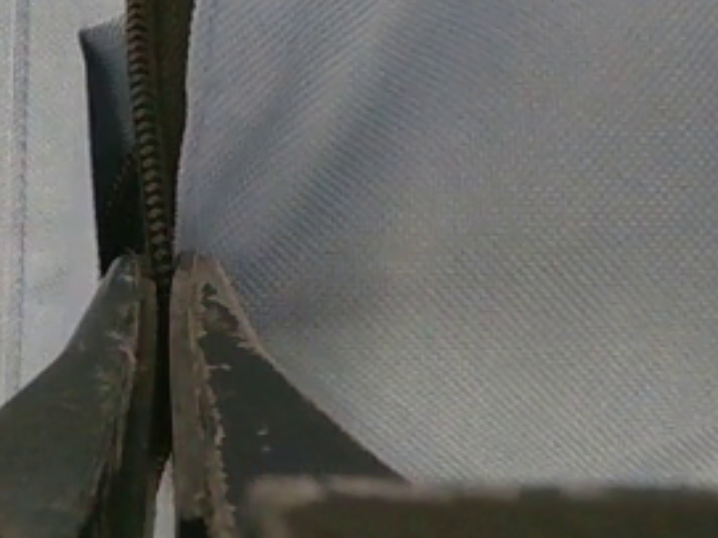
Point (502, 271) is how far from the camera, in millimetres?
198
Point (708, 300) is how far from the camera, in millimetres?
196
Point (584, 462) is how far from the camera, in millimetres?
196
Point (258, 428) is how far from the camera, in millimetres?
91
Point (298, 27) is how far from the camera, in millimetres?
194
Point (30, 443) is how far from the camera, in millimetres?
85
